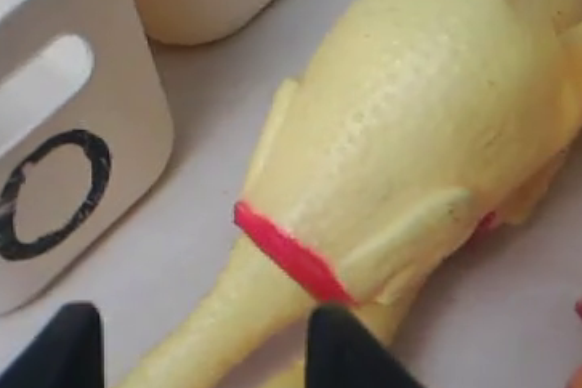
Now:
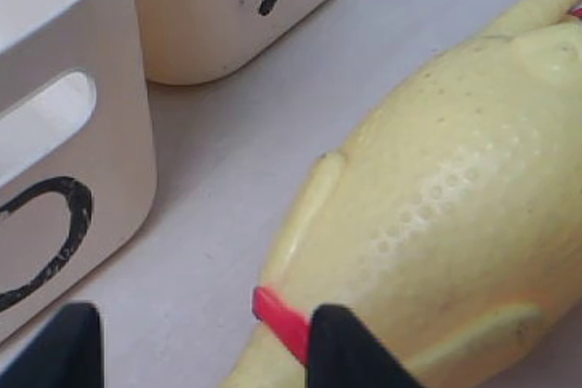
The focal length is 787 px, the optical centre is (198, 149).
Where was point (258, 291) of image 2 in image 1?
[237, 205]
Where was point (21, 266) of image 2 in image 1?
[54, 212]
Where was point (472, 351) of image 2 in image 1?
[415, 234]
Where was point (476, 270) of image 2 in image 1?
[408, 162]
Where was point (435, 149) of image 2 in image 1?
[365, 63]
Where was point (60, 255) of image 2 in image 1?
[88, 201]
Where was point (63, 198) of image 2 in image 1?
[80, 148]
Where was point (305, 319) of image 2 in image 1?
[271, 221]
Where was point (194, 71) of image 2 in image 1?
[204, 30]
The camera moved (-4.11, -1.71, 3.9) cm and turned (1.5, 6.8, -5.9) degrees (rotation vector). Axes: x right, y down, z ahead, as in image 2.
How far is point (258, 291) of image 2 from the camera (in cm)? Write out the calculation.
Match in image 1: (237, 205)
Lens distortion: small
With the camera's turn undone = (237, 205) rotated by (-1.5, -6.8, 5.9) degrees = (137, 225)
Shift in x = 137 - 258 = -121 px
Pixels from centre = 137 - 198 = -61 px
Depth = (focal length * move right - pixels from centre * move ahead) / shift = (787 * (-4.11) - (-61) * 3.9) / (-121) = (-3234.57 - (-237.9)) / (-121) = -2996.67 / (-121) = 24.8 cm
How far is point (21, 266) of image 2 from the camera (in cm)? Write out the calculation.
Match in image 1: (54, 212)
Lens distortion: small
With the camera's turn undone = (54, 212) rotated by (-1.5, -6.8, 5.9) degrees = (-53, 214)
Shift in x = -53 - 21 = -74 px
Pixels from centre = -53 - 198 = -251 px
Depth = (focal length * move right - pixels from centre * move ahead) / shift = (787 * (-4.11) - (-251) * 3.9) / (-74) = (-3234.57 - (-978.9)) / (-74) = -2255.67 / (-74) = 30.5 cm
